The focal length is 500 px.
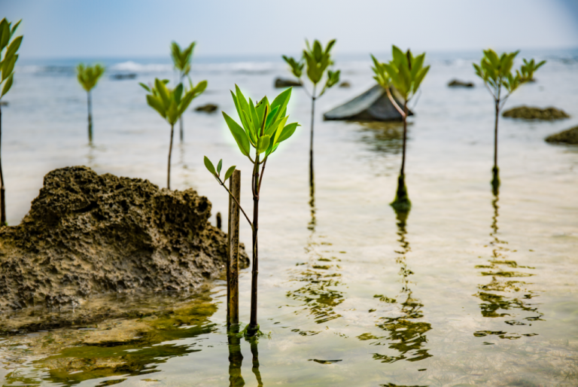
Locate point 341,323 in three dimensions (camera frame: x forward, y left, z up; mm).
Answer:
(3461, -361, -897)

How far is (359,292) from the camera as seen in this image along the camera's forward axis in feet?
13.1

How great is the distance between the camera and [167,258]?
165 inches

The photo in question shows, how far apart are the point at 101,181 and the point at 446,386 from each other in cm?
301

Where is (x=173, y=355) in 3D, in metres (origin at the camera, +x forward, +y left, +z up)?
(3.03, 0.70, -0.98)

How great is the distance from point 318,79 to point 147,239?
170 inches

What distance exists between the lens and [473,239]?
5309 millimetres

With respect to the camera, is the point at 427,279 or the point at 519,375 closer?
the point at 519,375

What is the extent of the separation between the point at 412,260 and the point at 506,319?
1340 mm

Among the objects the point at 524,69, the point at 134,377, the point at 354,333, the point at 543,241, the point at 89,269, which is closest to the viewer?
the point at 134,377

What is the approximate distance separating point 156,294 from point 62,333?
829 mm

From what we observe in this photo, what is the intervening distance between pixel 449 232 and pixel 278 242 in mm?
1918

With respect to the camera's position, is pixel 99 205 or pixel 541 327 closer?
pixel 541 327

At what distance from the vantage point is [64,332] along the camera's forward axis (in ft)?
10.9

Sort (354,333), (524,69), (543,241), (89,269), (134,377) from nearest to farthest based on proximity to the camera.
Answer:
1. (134,377)
2. (354,333)
3. (89,269)
4. (543,241)
5. (524,69)

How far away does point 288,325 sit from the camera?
3.45m

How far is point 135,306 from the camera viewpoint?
12.3 feet

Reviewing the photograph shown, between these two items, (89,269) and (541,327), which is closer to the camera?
(541,327)

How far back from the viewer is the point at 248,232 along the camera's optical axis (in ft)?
19.1

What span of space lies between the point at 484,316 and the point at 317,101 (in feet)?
75.0

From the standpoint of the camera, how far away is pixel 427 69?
229 inches

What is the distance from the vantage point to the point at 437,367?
2.86 meters

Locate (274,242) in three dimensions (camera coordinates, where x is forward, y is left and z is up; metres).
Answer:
(5.32, 0.16, -0.52)
